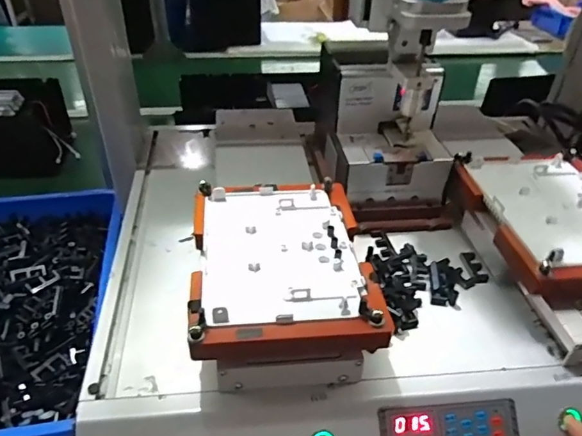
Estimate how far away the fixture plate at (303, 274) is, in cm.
44.0
